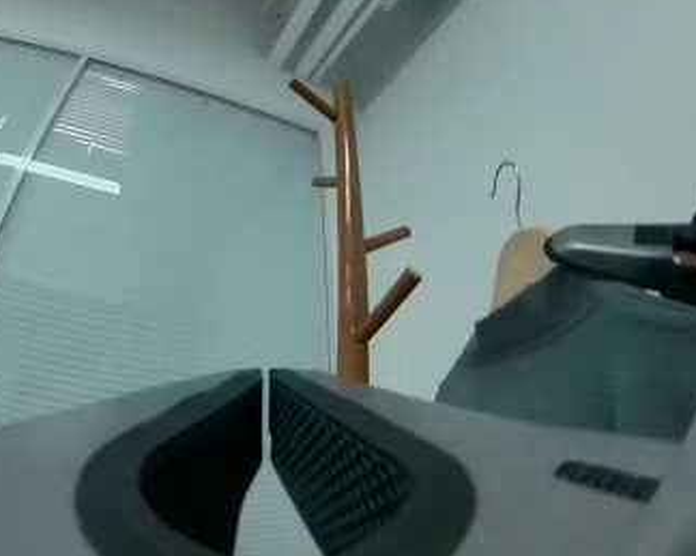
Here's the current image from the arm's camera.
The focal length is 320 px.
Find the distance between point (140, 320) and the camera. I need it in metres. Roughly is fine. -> 0.66 metres
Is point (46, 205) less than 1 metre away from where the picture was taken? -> yes
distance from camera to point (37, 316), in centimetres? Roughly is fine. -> 50 centimetres
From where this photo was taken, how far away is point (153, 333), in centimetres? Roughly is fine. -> 68 centimetres
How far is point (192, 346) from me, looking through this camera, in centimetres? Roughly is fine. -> 73 centimetres
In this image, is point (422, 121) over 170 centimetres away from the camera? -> no
